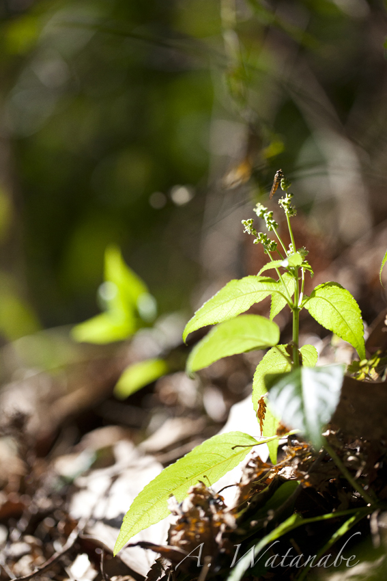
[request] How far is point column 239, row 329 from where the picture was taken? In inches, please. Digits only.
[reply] 10.6
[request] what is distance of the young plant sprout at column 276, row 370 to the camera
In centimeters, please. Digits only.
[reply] 30.2
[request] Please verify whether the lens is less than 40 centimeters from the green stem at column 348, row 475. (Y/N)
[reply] Y
